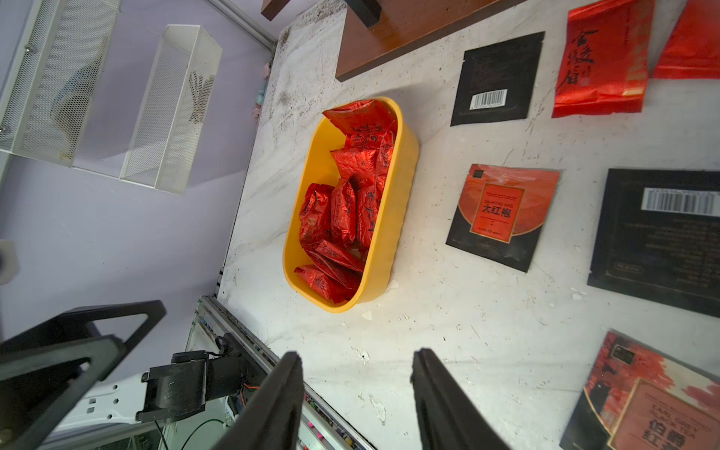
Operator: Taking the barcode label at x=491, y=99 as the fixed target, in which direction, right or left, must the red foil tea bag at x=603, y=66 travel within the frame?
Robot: left
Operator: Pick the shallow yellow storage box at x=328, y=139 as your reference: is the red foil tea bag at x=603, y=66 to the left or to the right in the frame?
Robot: right
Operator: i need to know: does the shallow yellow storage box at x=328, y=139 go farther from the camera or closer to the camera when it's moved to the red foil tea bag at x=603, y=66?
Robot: closer
